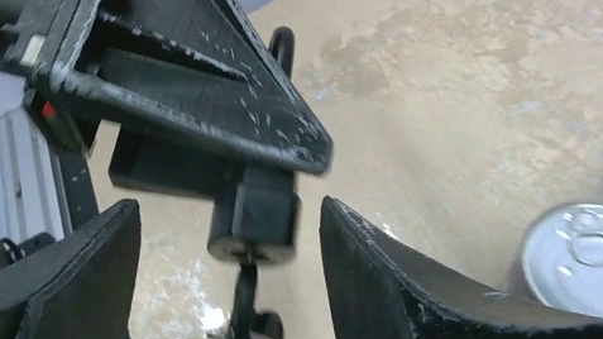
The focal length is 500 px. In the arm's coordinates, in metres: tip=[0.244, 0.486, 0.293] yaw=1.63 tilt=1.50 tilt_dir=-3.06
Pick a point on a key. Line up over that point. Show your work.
Key: at (248, 325)
Spot straight below the gripper: (227, 209)
Offset right in the picture ≈ -0.004 m
Offset up in the picture ≈ -0.026 m
Picture right, in the arm's axes = (cos(yaw), sin(yaw)) = (cos(1.63), sin(1.63)) = (-0.059, 0.998)
Picture up, in the arm's axes = (-sin(yaw), cos(yaw)) = (-0.998, -0.059)
Move = offset right × picture right + offset up × picture up = -0.004 × (-0.059, 0.998) + (-0.026) × (-0.998, -0.059) = (0.026, -0.002) m
New position = tip + move = (0.244, 0.486) + (0.026, -0.002) = (0.270, 0.484) m
Length of the move = √(0.026² + (-0.002)²) = 0.026 m
Lined up to begin with (within 0.02 m)? 0.026 ≥ 0.02, so no
